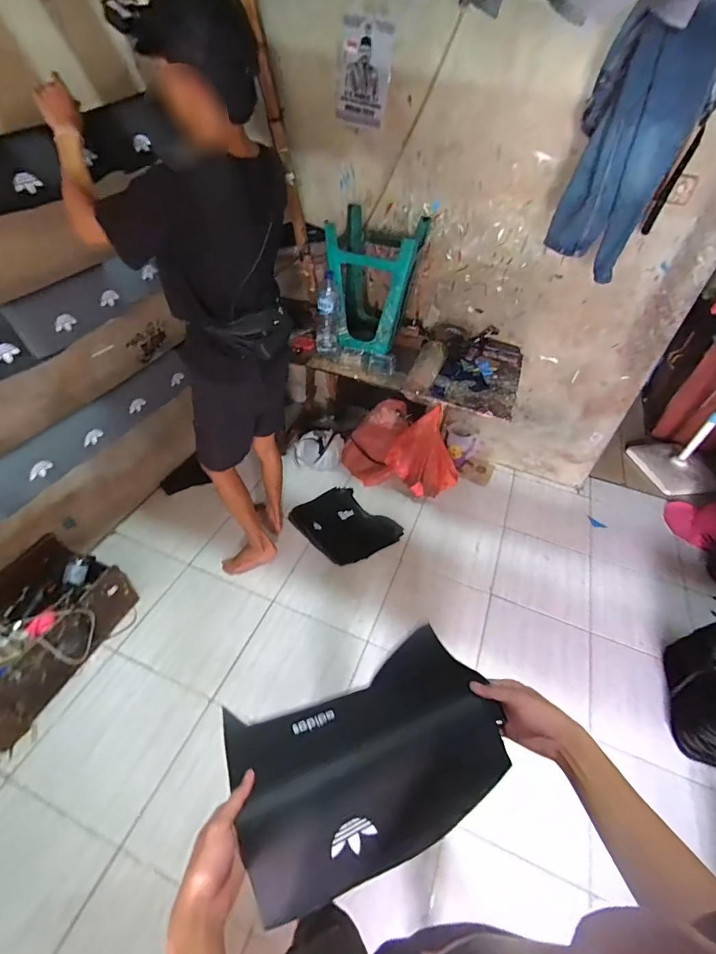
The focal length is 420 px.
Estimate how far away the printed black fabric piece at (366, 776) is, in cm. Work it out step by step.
Opposite edges: (235, 828), (505, 715)
Real size ≈ 39.8 cm
Apparent size = sqrt((505 - 235)^2 + (828 - 715)^2) = 293 px
Distance from the camera = focal length * real size / apparent size = 420 * 39.8 / 293 = 57.1 cm
